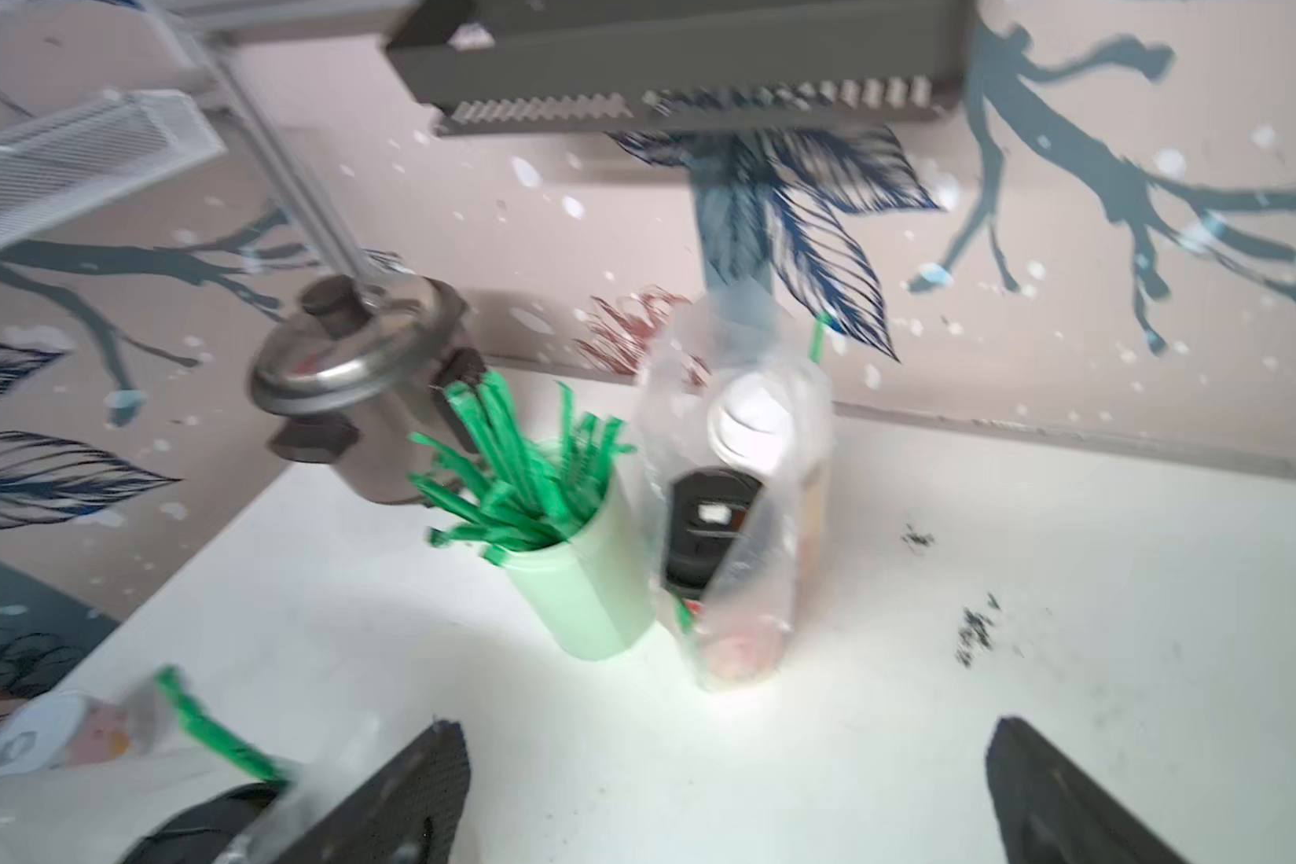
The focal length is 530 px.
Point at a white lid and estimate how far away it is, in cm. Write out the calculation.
Pixel: (750, 422)
Edge pixels: (728, 463), (771, 392)
Span in pixels = √((771 - 728)² + (463 - 392)²) = 83 px
Physical span ≈ 5.8 cm
Distance = focal length · physical span / span in pixels = 530 · 5.8 / 83 = 37.0 cm
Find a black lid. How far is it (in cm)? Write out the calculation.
Pixel: (713, 494)
Edge pixels: (670, 590), (725, 468)
Span in pixels = √((725 - 670)² + (590 - 468)²) = 134 px
Physical span ≈ 8.1 cm
Distance = focal length · physical span / span in pixels = 530 · 8.1 / 134 = 32.0 cm
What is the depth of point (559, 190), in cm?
60.4
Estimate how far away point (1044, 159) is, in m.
0.433
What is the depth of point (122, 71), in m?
0.549
